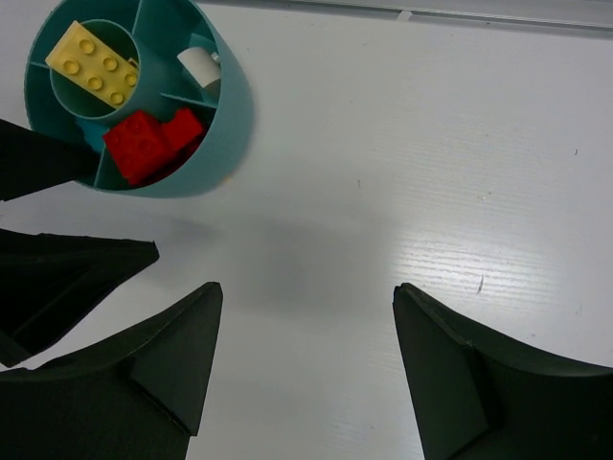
To get the red lego at pixel (x=141, y=150) to the yellow brick at pixel (x=79, y=57), which way does it have to go in the frame: down or up?

up

Is the red lego at pixel (x=141, y=150) less broad than 2 cm? Yes or no?

no

Must the red lego at pixel (x=141, y=150) go left or right to be in the horizontal centre of the picture?

right

